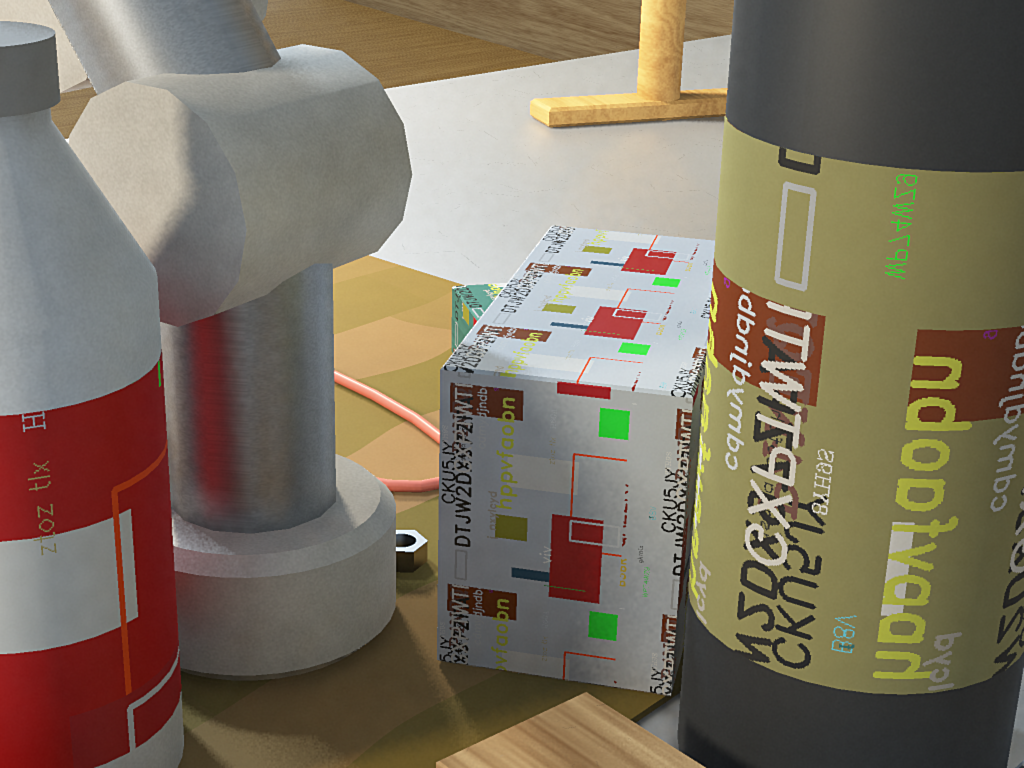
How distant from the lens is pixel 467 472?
1.276 ft

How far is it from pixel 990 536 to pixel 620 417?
0.295 feet

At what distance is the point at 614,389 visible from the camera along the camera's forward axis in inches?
14.66

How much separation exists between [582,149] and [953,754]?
2.049 ft

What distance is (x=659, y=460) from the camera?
1.234 ft

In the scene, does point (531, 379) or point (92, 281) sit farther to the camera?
point (531, 379)

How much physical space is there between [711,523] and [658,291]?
0.104 metres

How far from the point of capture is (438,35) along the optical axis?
4747 mm

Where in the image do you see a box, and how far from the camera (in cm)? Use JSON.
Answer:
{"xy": [576, 462], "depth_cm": 38.1}

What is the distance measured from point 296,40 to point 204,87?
4.383 meters

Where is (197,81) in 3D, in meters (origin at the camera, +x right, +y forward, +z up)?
(-0.070, 0.358, 0.067)

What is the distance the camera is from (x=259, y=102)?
0.361 m

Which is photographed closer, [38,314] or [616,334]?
[38,314]

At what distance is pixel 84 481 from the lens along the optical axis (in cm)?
31.8

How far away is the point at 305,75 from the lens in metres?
0.380

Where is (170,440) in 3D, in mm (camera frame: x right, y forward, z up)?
(-85, 401, -14)

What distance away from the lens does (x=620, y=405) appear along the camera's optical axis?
373 mm

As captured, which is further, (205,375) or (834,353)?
(205,375)
